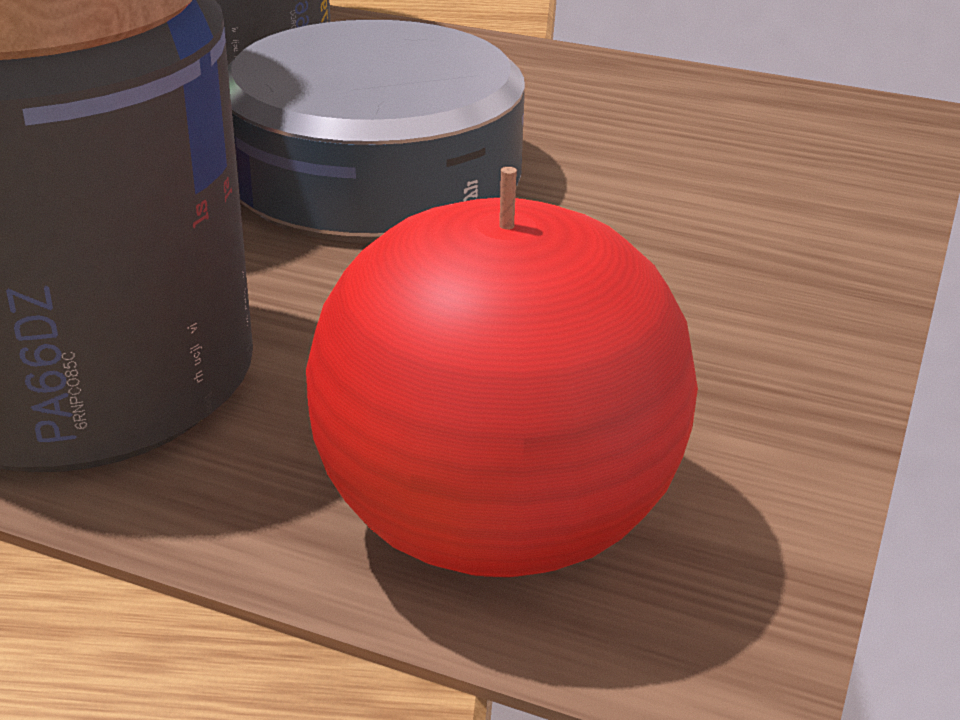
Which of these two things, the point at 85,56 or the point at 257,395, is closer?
the point at 85,56

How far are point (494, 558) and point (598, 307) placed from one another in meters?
0.045

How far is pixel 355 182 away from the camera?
331mm

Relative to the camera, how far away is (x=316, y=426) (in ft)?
0.728

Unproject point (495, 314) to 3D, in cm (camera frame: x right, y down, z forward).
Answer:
(0.2, -0.7, 20.2)

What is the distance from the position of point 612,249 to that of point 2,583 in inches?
4.98

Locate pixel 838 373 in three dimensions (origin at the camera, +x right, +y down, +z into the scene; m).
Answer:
(0.082, 0.003, 0.297)

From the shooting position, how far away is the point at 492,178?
34.9 cm

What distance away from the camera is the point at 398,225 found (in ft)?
0.745

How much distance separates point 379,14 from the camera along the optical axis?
1.648 ft

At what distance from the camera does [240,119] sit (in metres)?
0.338

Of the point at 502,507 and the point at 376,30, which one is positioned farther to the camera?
the point at 376,30

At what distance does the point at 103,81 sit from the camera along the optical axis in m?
0.219

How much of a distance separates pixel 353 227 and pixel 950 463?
1.372 m

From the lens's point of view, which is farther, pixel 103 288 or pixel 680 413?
pixel 103 288

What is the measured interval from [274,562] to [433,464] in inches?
2.07

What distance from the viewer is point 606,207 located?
0.366 meters
